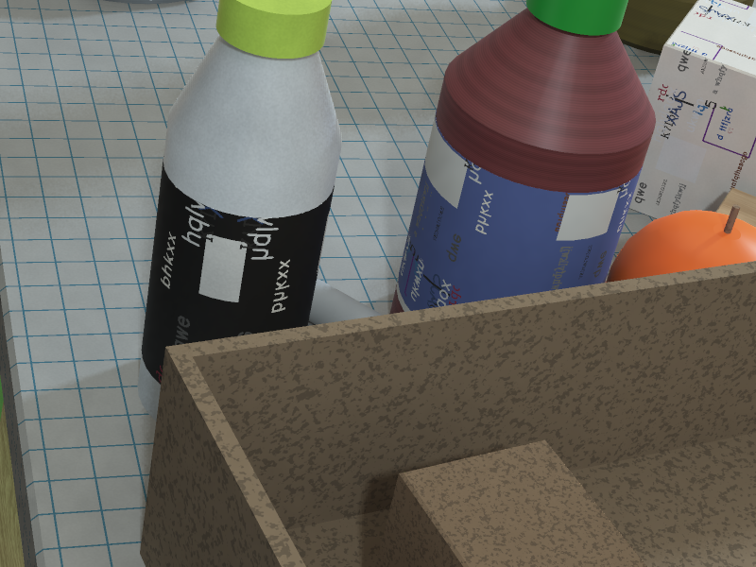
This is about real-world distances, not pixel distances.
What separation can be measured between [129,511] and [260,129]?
0.119 meters

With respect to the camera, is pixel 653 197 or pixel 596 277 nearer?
pixel 596 277

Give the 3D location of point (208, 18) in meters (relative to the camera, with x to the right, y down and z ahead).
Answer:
(-0.077, -0.121, 0.705)

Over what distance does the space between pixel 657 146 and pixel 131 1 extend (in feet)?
0.817

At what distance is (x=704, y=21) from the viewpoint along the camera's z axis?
0.617 metres

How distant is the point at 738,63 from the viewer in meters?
0.591

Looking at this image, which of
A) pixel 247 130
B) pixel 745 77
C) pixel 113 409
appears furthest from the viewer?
pixel 745 77

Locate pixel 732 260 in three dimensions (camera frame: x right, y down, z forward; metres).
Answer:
(0.116, -0.008, 0.505)

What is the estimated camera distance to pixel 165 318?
1.505 ft

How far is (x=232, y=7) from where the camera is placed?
407 mm

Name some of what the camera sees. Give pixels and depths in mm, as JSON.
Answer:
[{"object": "bottle", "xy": [243, 184], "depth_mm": 422}]

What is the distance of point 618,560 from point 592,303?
90mm

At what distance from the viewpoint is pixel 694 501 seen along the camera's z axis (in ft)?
1.611

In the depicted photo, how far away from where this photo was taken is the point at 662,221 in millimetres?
525

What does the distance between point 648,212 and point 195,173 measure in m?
0.261

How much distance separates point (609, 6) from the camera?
45.9cm

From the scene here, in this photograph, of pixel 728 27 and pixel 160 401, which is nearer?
pixel 160 401

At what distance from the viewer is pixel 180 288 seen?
44.9cm
